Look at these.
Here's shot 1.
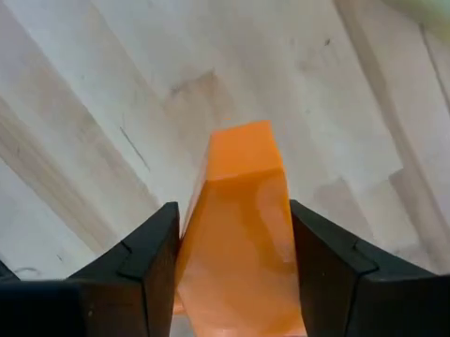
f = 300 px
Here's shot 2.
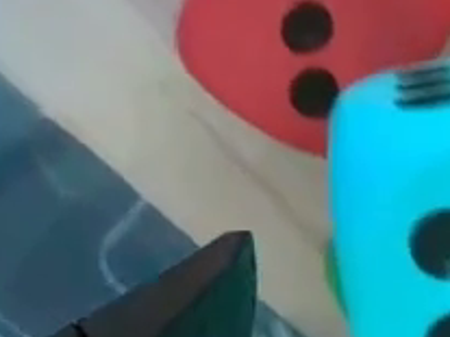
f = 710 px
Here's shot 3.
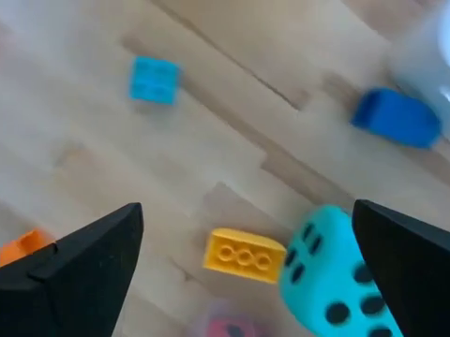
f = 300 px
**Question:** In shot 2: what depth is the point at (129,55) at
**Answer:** Approximately 0.339 m

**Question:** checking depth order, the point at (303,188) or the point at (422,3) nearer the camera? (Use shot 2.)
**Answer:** The point at (422,3)

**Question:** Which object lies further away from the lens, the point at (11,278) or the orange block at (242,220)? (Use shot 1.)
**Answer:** The point at (11,278)

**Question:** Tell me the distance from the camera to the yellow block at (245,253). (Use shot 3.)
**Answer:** Approximately 0.261 m

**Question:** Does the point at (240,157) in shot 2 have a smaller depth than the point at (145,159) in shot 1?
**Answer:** No

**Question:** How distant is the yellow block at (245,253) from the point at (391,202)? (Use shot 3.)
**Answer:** Approximately 0.137 m

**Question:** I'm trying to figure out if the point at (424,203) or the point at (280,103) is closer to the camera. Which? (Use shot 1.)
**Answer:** The point at (280,103)

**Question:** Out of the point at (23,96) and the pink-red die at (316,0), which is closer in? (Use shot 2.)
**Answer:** The pink-red die at (316,0)

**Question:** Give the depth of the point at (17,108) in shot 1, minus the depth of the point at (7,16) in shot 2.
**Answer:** -0.145 m

